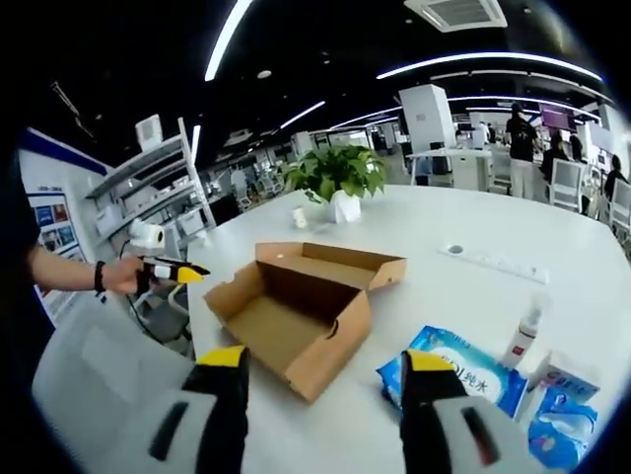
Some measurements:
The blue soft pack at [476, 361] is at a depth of seventeen centimetres.
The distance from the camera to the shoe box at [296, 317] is thirty-eight centimetres.
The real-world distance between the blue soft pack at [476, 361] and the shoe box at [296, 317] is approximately thirty-two centimetres.
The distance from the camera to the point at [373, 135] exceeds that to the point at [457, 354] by five hundred twenty-five centimetres.
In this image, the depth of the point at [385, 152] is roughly five hundred forty-seven centimetres.
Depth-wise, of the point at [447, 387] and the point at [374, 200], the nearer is the point at [447, 387].
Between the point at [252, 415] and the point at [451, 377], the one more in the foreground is the point at [451, 377].
